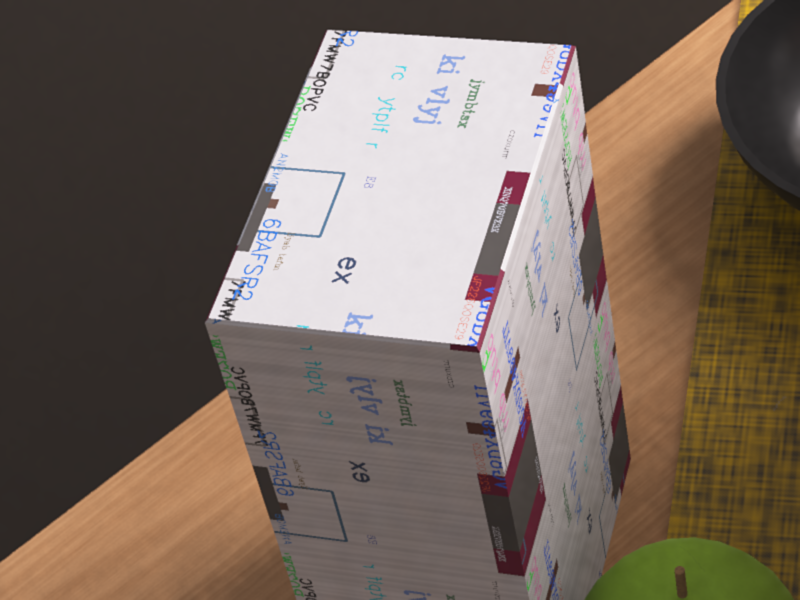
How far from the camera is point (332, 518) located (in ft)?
1.822

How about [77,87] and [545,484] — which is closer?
[545,484]

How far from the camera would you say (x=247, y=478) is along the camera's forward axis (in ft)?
2.250

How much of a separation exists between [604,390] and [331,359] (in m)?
0.134

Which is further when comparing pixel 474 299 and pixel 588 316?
pixel 588 316

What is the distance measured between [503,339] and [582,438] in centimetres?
9.7

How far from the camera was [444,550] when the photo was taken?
1.815ft

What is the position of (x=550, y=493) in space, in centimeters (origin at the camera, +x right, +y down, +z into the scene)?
(3.7, 4.7, 57.1)

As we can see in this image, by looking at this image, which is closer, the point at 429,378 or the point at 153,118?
the point at 429,378

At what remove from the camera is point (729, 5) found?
2.593ft

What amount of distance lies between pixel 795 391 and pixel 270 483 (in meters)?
0.191

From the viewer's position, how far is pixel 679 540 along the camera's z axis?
0.588 metres

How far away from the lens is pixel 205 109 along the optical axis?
3.234ft

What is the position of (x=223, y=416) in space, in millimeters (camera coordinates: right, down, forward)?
(-53, 35, 703)

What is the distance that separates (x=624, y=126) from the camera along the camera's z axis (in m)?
0.759

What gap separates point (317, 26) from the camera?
39.65 inches

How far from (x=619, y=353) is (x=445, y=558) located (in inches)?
6.18
